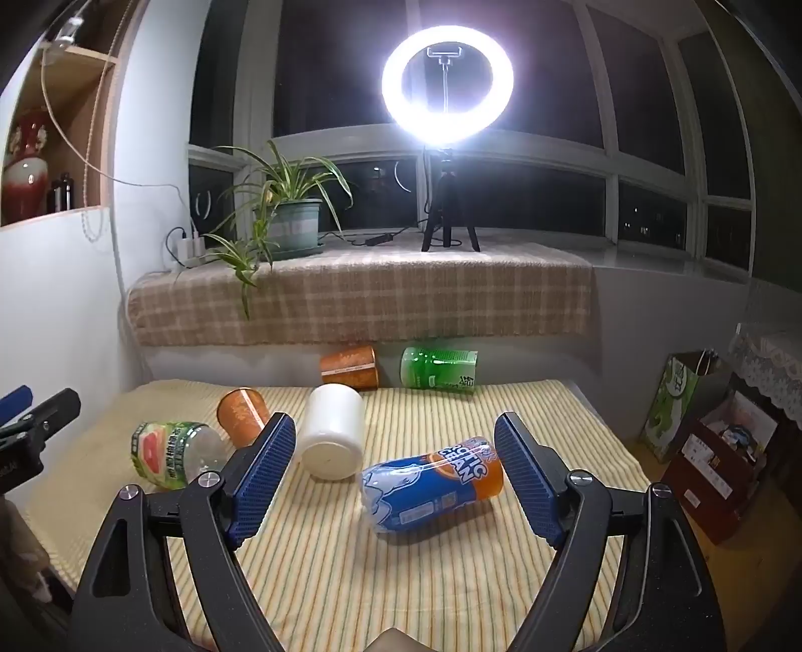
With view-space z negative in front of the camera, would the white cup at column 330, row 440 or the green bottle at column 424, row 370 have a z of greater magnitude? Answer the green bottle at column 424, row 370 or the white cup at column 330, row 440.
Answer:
the green bottle
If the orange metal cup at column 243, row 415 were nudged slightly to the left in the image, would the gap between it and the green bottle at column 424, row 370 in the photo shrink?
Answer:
no
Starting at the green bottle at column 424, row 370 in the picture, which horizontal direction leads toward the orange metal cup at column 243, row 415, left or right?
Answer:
left
